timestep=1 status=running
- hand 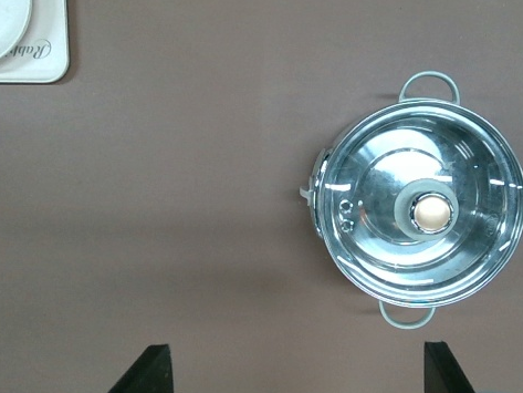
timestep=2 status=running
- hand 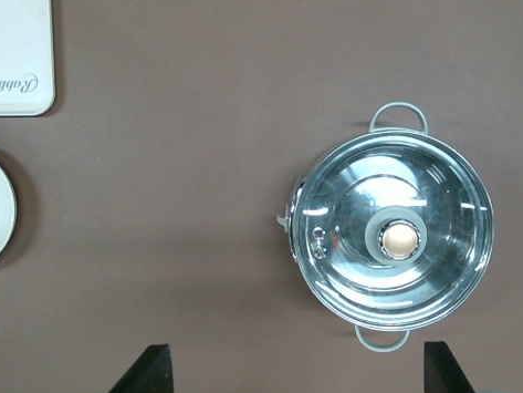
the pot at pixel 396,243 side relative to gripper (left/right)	right
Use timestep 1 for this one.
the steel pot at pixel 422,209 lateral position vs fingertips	right 11 centimeters
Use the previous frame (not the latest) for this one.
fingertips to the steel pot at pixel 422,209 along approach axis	28 centimeters
